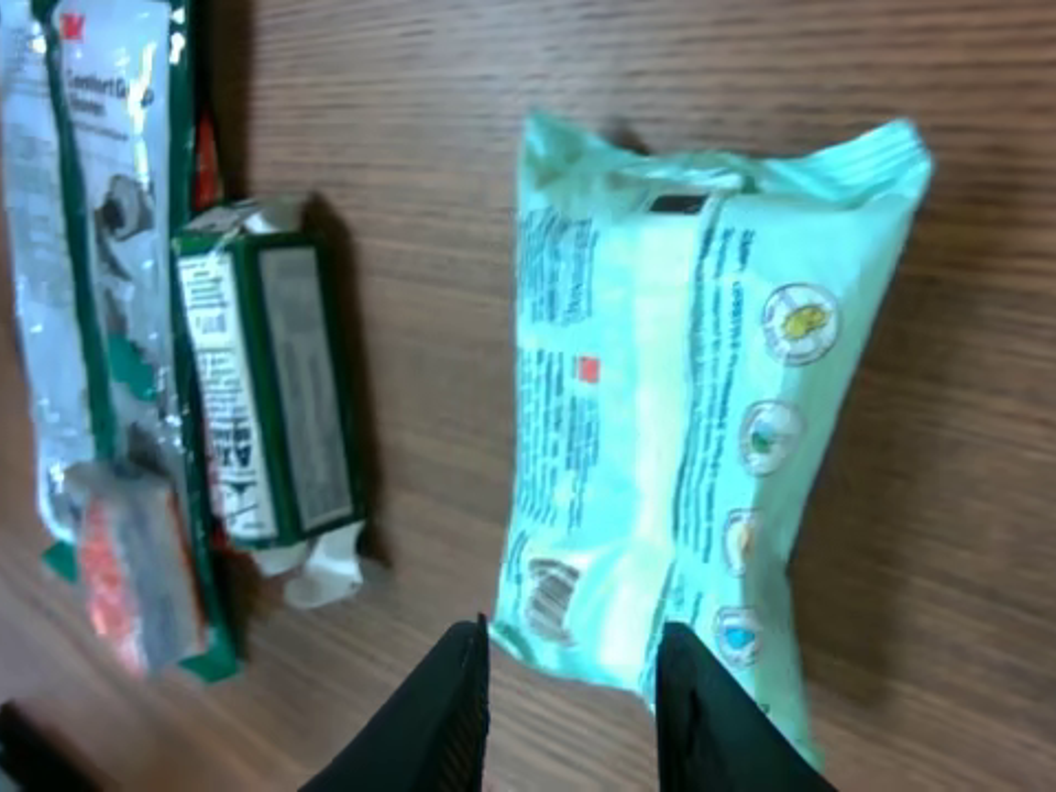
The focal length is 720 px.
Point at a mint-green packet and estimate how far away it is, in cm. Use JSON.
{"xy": [689, 375], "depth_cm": 12.5}
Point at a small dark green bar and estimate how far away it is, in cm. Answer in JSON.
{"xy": [282, 397], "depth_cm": 20.4}
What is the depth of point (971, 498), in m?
0.13
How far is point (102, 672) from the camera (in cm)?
38.7
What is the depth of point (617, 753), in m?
0.19
